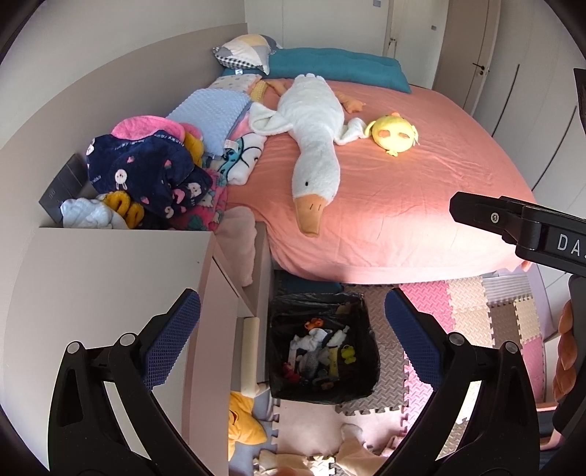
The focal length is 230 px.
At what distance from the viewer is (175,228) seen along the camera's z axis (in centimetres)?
48.2

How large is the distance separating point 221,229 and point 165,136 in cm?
27.6

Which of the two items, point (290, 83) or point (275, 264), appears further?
point (290, 83)

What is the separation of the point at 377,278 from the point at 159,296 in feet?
2.858

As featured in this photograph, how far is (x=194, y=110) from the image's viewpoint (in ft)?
2.226

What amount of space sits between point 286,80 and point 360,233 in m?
1.230

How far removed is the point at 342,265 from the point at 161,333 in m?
0.784

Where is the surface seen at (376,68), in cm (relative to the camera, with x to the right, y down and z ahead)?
(61.2, -122.3, 126.8)

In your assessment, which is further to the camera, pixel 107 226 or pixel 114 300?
pixel 107 226

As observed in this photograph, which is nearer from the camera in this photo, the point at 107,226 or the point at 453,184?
the point at 107,226

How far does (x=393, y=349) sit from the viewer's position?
0.799 meters

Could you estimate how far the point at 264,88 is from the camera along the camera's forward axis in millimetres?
1154

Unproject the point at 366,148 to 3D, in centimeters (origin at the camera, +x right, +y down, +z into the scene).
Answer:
(28.5, -33.5, 82.0)

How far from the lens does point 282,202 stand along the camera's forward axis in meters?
0.650

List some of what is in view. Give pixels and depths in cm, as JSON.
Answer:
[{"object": "pink sheet", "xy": [421, 176], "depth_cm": 74.1}, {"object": "white goose plush", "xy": [315, 136], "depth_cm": 69.1}, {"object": "beige cabinet", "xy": [110, 278], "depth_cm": 20.5}, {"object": "yellow chick plush", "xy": [394, 134], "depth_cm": 75.9}, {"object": "black bag", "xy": [361, 370], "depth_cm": 69.5}]

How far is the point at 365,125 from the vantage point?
34.18 inches

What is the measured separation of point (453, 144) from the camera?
90.1 centimetres

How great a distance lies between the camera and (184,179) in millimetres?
449
